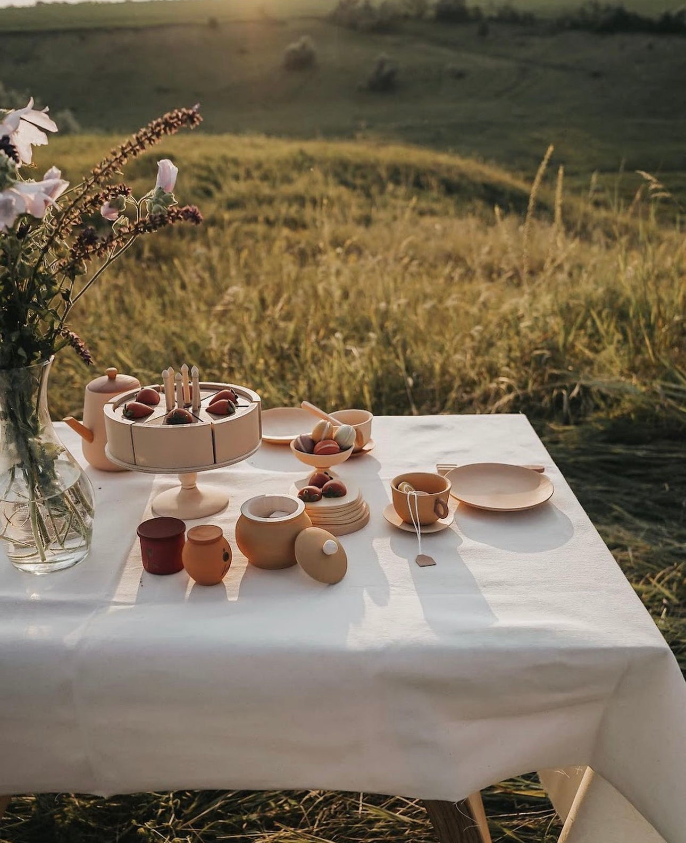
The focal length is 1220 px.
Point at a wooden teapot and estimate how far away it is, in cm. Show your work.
Position in the image: (97, 415)
Edge pixels: (90, 464), (112, 367)
Size in pixels = sqrt((112 - 90)^2 + (464 - 367)^2) = 99 px
Real size: about 11.2 cm
Depth = focal length * real size / size in pixels = 1220 * 11.2 / 99 = 138.0 cm
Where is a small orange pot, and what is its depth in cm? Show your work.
Position in the image: (207, 555)
Edge pixels: (203, 524), (209, 584)
Size in pixels = sqrt((209 - 203)^2 + (584 - 524)^2) = 60 px
Real size: about 5.7 cm
Depth = focal length * real size / size in pixels = 1220 * 5.7 / 60 = 115.9 cm
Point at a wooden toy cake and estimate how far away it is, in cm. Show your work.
Position in the image: (184, 437)
Edge pixels: (108, 438), (260, 433)
Size in pixels = sqrt((260 - 108)^2 + (438 - 433)^2) = 152 px
Real size: about 15.4 cm
Depth = focal length * real size / size in pixels = 1220 * 15.4 / 152 = 123.6 cm
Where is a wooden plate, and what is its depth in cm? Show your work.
Position in the image: (500, 486)
Edge pixels: (445, 476), (553, 491)
Size in pixels = sqrt((553 - 445)^2 + (491 - 476)^2) = 109 px
Real size: about 12.0 cm
Depth = focal length * real size / size in pixels = 1220 * 12.0 / 109 = 134.3 cm
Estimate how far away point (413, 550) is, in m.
1.224
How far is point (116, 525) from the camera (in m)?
1.279
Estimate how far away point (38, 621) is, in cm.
111.3
